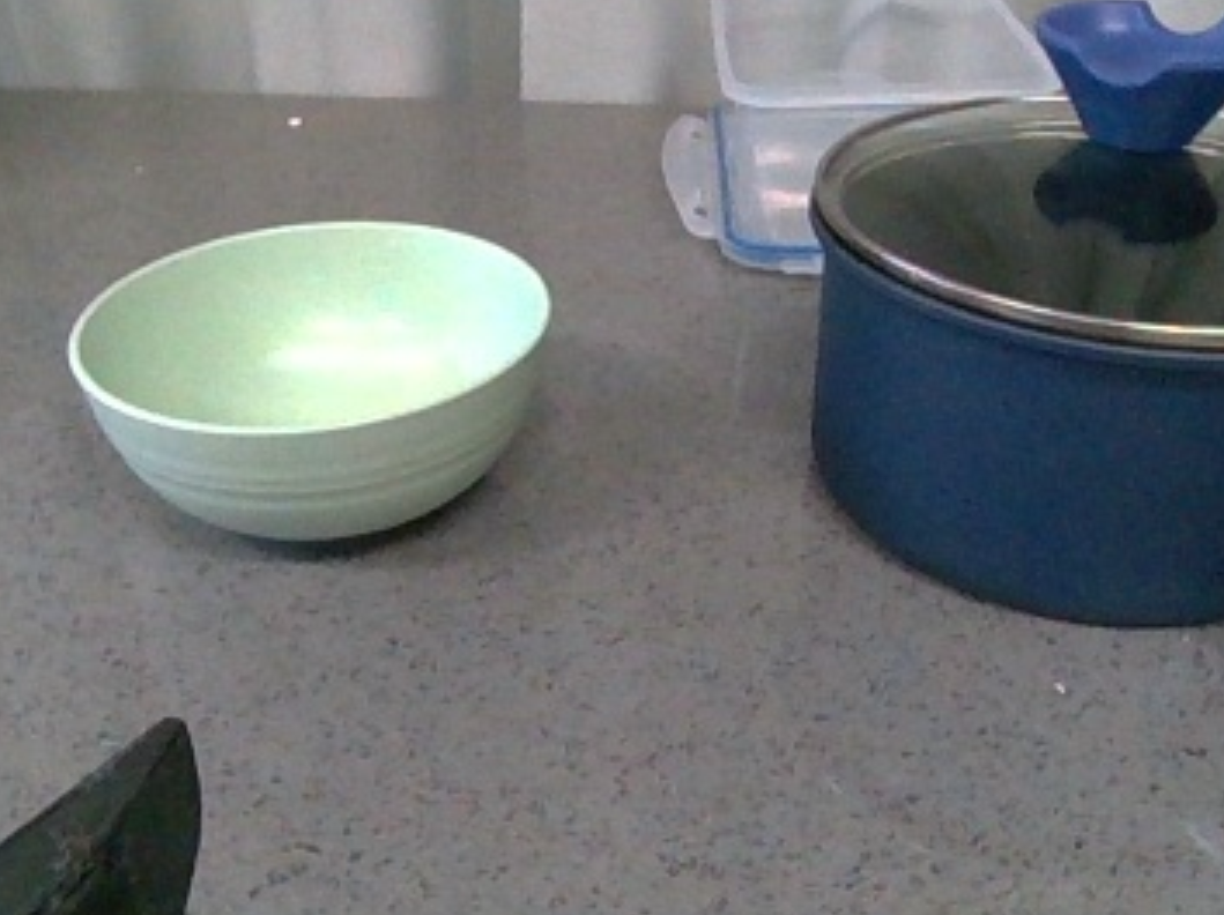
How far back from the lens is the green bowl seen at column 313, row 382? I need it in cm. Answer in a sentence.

The green bowl seen at column 313, row 382 has a depth from the camera of 44.0 cm.

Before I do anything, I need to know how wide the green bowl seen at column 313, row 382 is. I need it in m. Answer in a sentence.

In reality, the green bowl seen at column 313, row 382 is 0.120 m wide.

